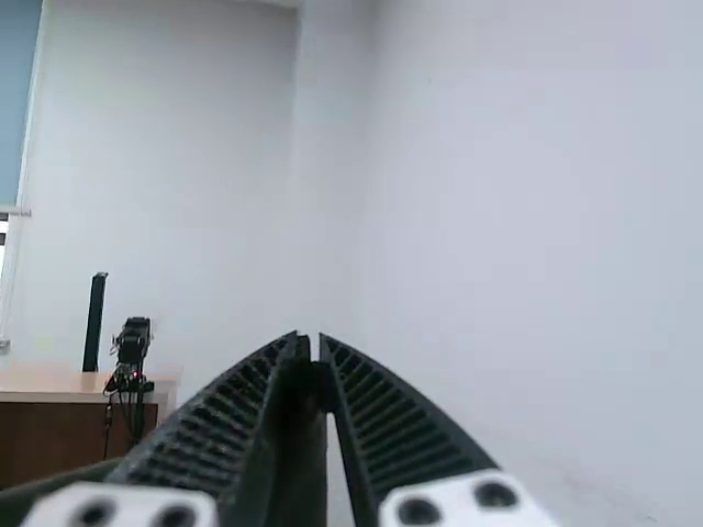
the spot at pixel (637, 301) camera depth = 62.1 cm
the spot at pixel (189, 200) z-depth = 159.7 cm
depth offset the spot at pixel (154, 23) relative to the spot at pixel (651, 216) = 99.9 cm
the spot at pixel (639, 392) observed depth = 60.4 cm
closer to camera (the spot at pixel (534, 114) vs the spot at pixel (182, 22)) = The spot at pixel (534, 114)
